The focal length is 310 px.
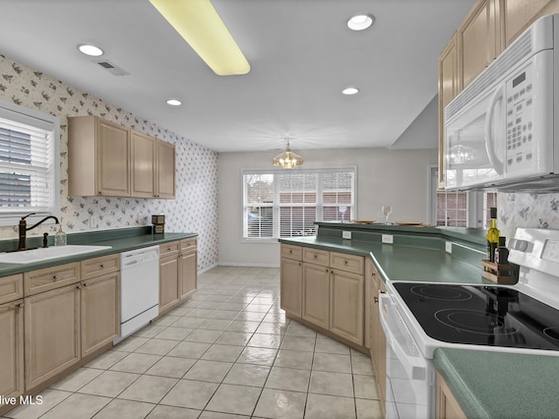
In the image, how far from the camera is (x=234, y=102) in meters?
3.66

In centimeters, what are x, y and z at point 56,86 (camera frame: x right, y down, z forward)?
(-219, -121, 298)

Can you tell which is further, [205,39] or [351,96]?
[351,96]

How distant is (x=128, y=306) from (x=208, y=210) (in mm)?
3545

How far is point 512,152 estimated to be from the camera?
108cm

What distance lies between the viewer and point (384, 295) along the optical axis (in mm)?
1589

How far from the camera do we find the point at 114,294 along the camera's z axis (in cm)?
282

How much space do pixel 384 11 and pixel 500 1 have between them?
806 mm

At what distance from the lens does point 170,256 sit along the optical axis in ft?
12.3

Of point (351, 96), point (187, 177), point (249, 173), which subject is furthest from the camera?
point (249, 173)

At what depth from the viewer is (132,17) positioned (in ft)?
6.50

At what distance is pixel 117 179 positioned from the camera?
3.32 m

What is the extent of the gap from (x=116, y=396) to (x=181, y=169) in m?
3.86

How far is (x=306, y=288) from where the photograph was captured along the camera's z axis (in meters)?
3.37

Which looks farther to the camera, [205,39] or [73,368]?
[73,368]

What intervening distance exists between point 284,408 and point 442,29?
2.76m

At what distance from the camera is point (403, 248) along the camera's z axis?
2.98 metres

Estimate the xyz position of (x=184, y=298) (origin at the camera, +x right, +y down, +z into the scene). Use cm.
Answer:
(-125, 117, 405)

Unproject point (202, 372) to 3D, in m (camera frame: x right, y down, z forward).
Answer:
(-0.61, 1.28, 2.43)

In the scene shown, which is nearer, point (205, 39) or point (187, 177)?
point (205, 39)

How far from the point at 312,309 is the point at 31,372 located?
2.36m

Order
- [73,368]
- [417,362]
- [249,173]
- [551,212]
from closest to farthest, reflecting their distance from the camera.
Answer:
[417,362], [551,212], [73,368], [249,173]

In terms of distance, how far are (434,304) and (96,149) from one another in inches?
125
